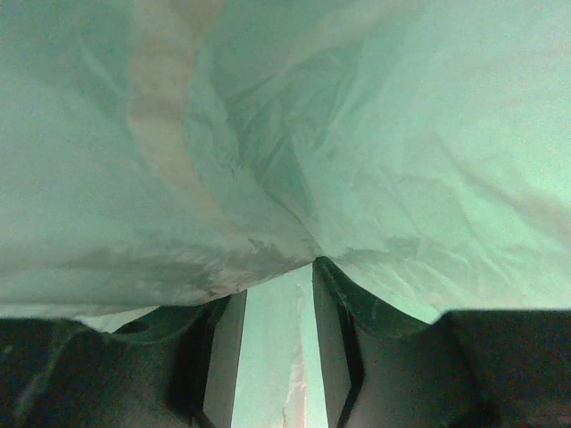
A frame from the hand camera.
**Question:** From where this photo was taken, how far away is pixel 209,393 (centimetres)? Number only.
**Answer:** 7.8

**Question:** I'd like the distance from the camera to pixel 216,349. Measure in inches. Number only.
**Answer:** 3.4

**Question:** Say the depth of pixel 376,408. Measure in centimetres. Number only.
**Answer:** 6.2

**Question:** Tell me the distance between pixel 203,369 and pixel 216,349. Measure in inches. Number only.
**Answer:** 0.5

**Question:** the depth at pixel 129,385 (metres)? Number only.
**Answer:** 0.046

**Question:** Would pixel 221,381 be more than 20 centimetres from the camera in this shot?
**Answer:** nope

